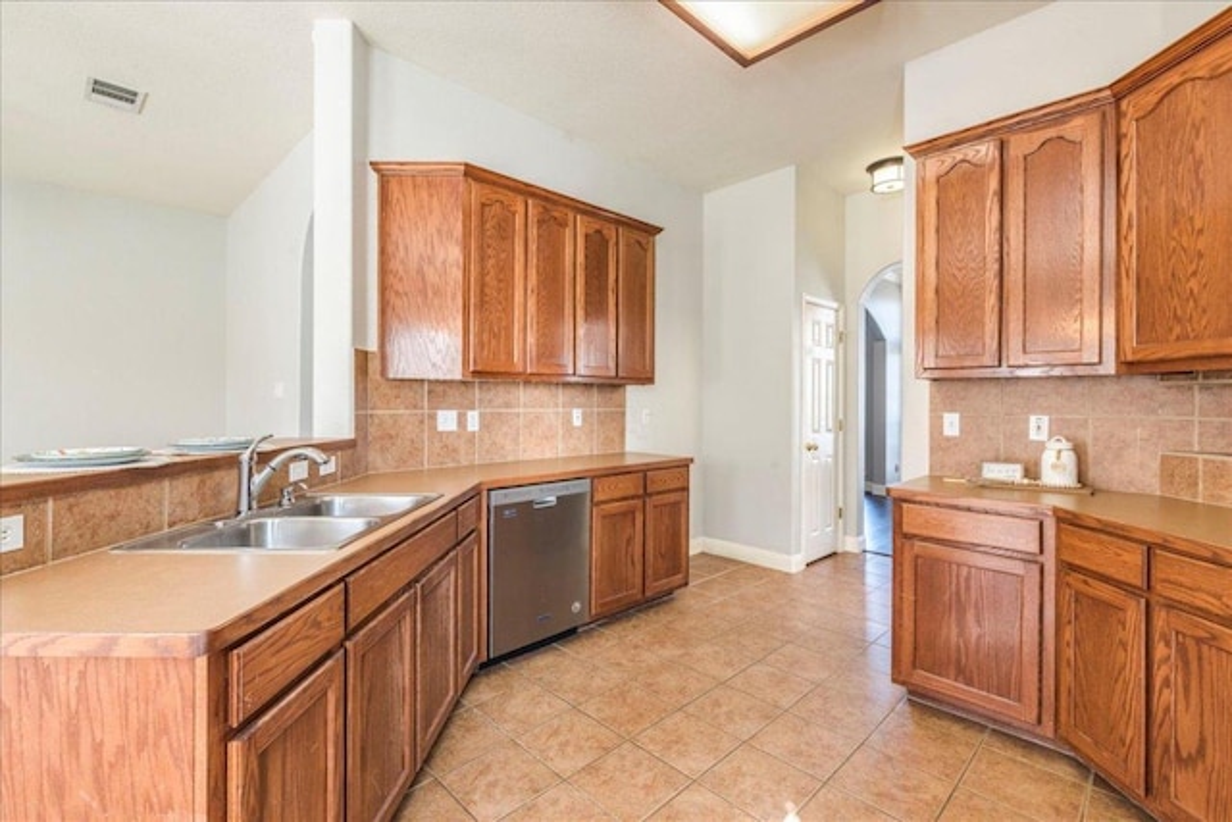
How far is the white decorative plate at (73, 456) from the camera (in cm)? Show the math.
Edges: (13, 461), (150, 454)
Real span ≈ 36.5 cm
Span in the image = √((150 − 13)² + (461 − 454)²) = 137 px
Focal length ≈ 560 px
Distance from the camera = focal length × real span ÷ span in the image = 560 × 36.5 ÷ 137 = 149.2 cm
